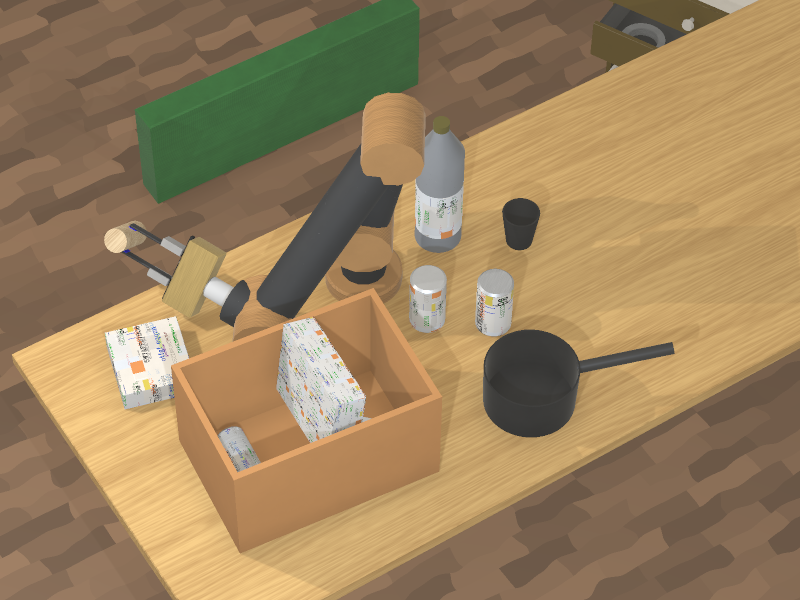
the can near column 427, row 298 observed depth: 417 cm
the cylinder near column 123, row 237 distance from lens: 421 cm
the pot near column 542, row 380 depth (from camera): 419 cm
